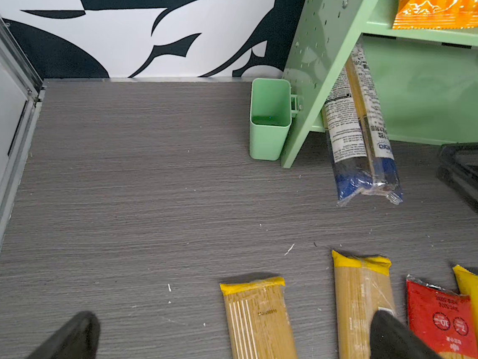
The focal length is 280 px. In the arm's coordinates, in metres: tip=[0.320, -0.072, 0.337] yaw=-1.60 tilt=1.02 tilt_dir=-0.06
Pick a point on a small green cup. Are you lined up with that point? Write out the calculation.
Small green cup: at (271, 104)
Where the gripper would land if lowered straight down: (213, 349)
Gap right in the picture ≈ 0.094 m
Gap up in the picture ≈ 0.348 m
Picture right, in the arm's axes = (cos(yaw), sin(yaw)) = (cos(-1.60), sin(-1.60)) = (-0.029, -1.000)
Picture up, in the arm's axes = (-sin(yaw), cos(yaw)) = (1.000, -0.029)
Move = gap right · picture right + gap up · picture up = 0.094 · (-0.029, -1.000) + 0.348 · (1.000, -0.029) = (0.345, -0.104) m
Target = tip + move = (0.320, -0.072) + (0.345, -0.104) = (0.665, -0.176) m
Distance to move = √(0.345² + (-0.104)²) = 0.360 m
Lined up (within 0.02 m)? 0.360 ≥ 0.02, so no
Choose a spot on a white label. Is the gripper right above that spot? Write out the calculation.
White label: at (338, 108)
Where the gripper would land if lowered straight down: (213, 349)
Gap right in the picture ≈ 0.159 m
Gap up in the picture ≈ 0.256 m
Picture right, in the arm's axes = (cos(yaw), sin(yaw)) = (cos(-1.60), sin(-1.60)) = (-0.029, -1.000)
Picture up, in the arm's axes = (-sin(yaw), cos(yaw)) = (1.000, -0.029)
Move = gap right · picture right + gap up · picture up = 0.159 · (-0.029, -1.000) + 0.256 · (1.000, -0.029) = (0.251, -0.166) m
Target = tip + move = (0.320, -0.072) + (0.251, -0.166) = (0.571, -0.238) m
Distance to move = √(0.251² + (-0.166)²) = 0.301 m
Lined up (within 0.02 m)? 0.301 ≥ 0.02, so no
